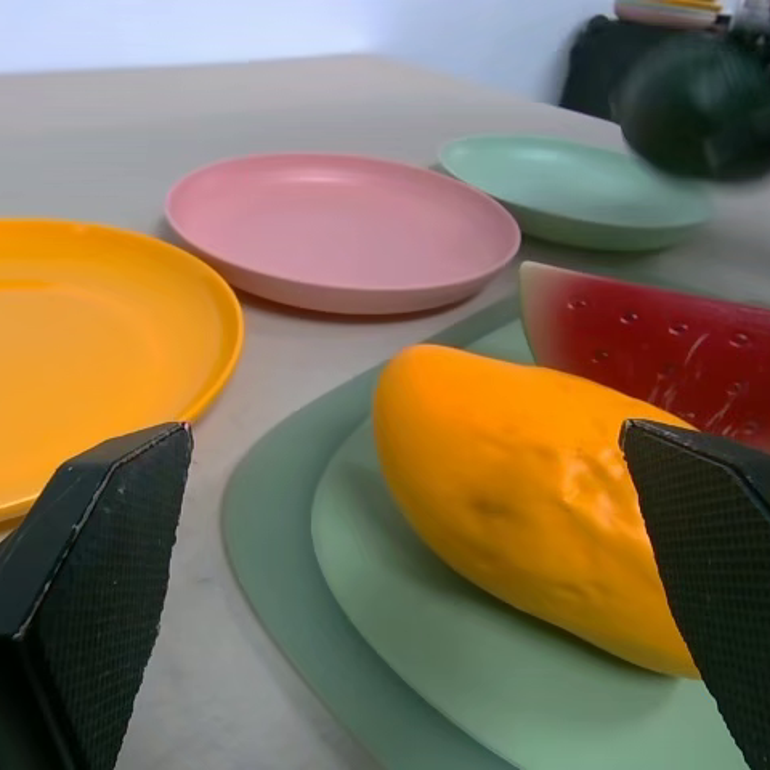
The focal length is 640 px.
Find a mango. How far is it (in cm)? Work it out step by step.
Pixel: (502, 464)
Endpoints: (509, 603), (596, 384)
Span in pixels = sqrt((596 - 509)^2 + (603 - 384)^2) = 236 px
Actual span ≈ 5.6 cm
Distance from the camera = focal length * actual span / span in pixels = 640 * 5.6 / 236 = 15.2 cm
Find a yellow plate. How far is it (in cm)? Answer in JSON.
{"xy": [7, 344], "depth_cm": 24.0}
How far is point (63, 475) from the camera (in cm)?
7.4
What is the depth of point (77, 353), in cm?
24.0
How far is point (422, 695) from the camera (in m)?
0.141
